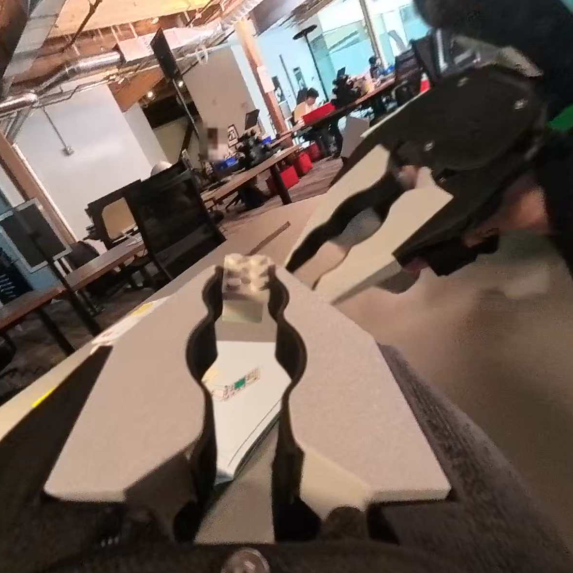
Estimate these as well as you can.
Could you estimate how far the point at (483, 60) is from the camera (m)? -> 0.215 m
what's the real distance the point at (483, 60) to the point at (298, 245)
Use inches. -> 5.3 in
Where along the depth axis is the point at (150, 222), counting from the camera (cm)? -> 210.1 cm
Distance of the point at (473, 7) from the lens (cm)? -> 16.7 cm
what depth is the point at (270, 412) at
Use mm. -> 253 mm
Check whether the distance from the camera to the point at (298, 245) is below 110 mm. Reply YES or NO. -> NO
